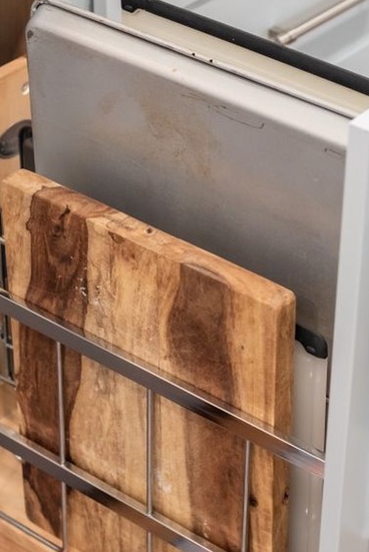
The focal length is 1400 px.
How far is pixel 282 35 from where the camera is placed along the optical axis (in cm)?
152

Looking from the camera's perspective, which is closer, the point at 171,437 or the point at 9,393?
the point at 171,437

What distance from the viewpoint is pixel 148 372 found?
1048 millimetres

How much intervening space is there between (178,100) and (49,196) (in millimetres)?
128

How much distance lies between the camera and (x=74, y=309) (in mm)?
1100

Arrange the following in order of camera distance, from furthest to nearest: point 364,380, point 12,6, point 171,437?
point 12,6 > point 171,437 > point 364,380

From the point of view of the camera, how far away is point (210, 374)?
1029 mm

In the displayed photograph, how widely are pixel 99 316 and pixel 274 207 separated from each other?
17cm

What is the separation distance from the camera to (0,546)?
1305 mm

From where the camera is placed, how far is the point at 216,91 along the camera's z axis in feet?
3.30

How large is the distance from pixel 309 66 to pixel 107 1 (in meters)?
0.27

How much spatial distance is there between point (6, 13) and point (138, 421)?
0.46 m

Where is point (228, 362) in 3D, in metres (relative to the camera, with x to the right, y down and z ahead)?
(0.03, 0.06, 1.01)

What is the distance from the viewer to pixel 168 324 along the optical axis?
1.04 meters

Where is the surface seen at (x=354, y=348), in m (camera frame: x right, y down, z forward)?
(0.11, 0.05, 0.91)

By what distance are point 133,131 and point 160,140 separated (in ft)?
0.10

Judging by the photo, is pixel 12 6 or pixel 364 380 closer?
pixel 364 380

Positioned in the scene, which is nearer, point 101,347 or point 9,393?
point 101,347

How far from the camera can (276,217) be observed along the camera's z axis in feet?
3.35

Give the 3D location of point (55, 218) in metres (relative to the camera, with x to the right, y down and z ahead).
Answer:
(-0.10, -0.04, 1.07)

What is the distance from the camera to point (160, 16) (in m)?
1.22

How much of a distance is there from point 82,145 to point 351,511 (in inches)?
14.6

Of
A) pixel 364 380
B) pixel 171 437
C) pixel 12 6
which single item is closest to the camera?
pixel 364 380
